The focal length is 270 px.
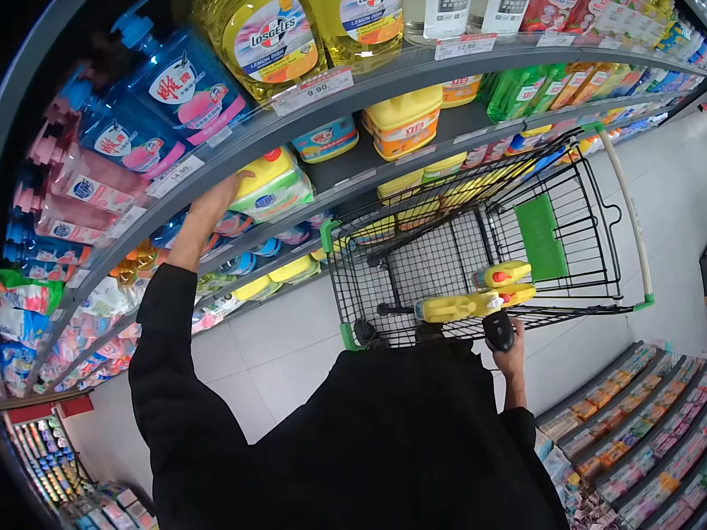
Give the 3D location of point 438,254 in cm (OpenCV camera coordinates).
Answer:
(31.5, -3.9, 97.6)

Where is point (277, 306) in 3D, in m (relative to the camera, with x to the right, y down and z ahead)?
(-0.411, 0.221, 1.422)

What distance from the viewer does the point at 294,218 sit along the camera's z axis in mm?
671

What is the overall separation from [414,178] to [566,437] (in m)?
1.532

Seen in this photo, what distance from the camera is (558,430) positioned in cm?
96.3

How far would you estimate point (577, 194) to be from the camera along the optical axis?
1.771ft

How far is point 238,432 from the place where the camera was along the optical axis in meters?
0.282

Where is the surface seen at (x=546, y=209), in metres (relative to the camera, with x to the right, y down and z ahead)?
(0.584, -0.169, 0.663)

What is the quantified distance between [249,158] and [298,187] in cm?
19.2

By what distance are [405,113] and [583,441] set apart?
163.7cm

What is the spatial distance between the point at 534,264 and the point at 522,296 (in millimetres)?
117

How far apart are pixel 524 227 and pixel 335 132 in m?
0.657

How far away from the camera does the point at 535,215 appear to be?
70.1 centimetres

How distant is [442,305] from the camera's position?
0.752m

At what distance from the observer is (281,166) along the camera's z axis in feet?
1.499

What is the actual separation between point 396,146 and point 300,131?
0.910 feet

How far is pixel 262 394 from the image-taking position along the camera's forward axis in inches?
58.49

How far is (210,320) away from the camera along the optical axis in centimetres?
134.5

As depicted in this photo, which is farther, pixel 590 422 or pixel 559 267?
pixel 590 422
